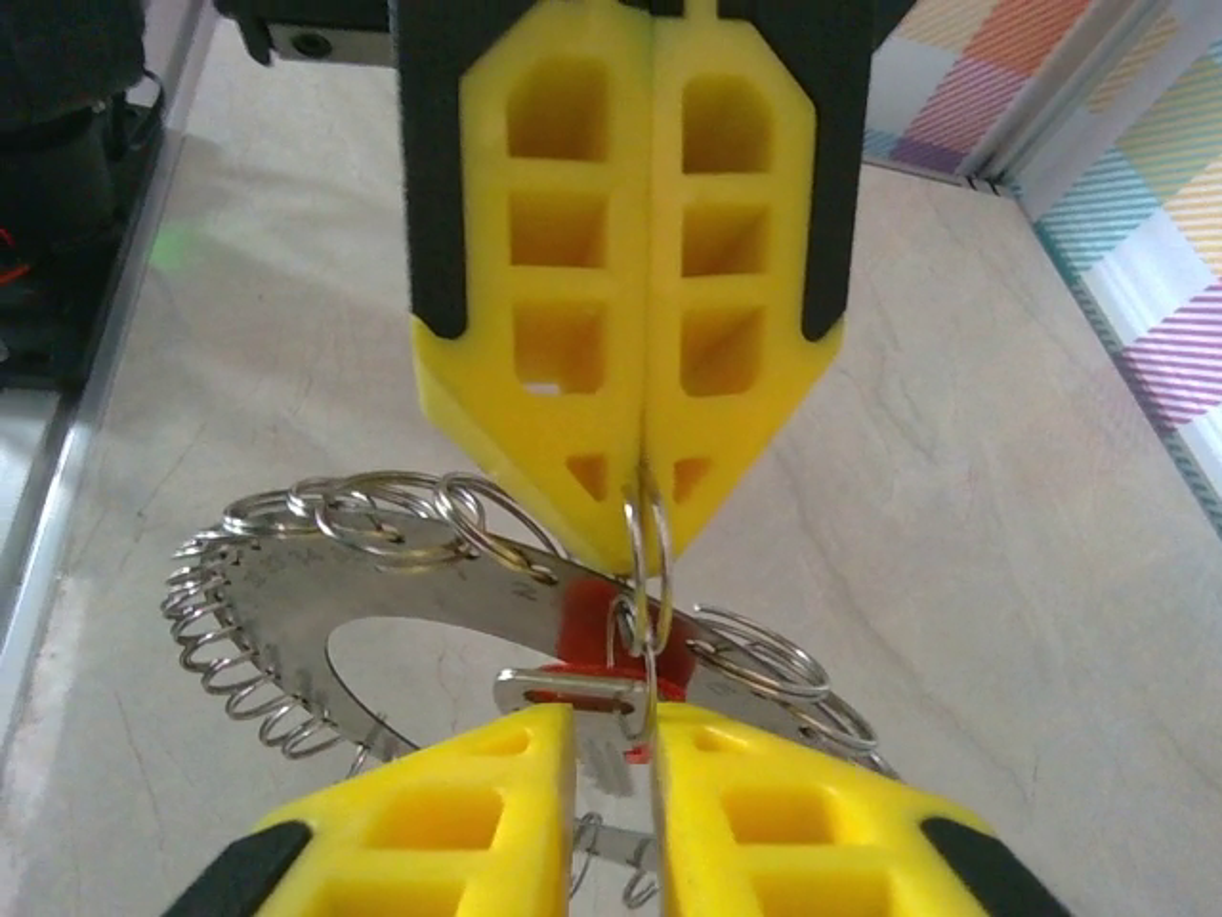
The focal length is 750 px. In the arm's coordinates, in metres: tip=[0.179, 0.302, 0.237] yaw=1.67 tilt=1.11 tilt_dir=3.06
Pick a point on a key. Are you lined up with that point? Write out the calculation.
Key: pixel (545, 686)
Going straight down, the gripper lands at: (397, 904)
Offset right in the image ≈ -0.007 m (as if seen from straight overhead; perspective puts the point's pixel right of the landing spot)
Offset up in the image ≈ 0.008 m
Image right, in the arm's axes = (cos(yaw), sin(yaw)) = (cos(1.67), sin(1.67)) = (-0.099, 0.995)
Image up, in the arm's axes = (-sin(yaw), cos(yaw)) = (-0.995, -0.099)
Move = offset right * image right + offset up * image up = -0.007 * (-0.099, 0.995) + 0.008 * (-0.995, -0.099) = (-0.007, -0.008) m
New position = tip + move = (0.179, 0.302) + (-0.007, -0.008) = (0.172, 0.294) m
Distance to move = sqrt((-0.007)^2 + (-0.008)^2) = 0.011 m
Lined up (within 0.02 m)? 0.011 < 0.02, so yes
